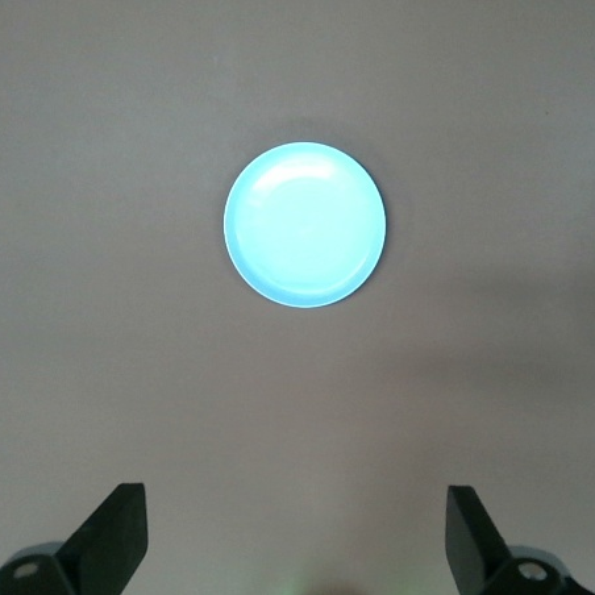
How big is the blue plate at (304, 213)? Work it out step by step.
True size ≈ 18.4 cm
Opposite edges: (304, 142), (304, 307)
Size in pixels = 307 - 142 = 165 px
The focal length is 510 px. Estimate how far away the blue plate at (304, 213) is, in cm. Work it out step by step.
Distance from the camera = focal length · true size / size in pixels = 510 · 18.4 / 165 = 56.9 cm
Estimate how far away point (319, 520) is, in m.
0.677
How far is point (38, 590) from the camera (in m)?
0.098
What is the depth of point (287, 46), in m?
0.552
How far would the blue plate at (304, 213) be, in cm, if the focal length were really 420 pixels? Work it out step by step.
Distance from the camera = focal length · true size / size in pixels = 420 · 18.4 / 165 = 46.8 cm
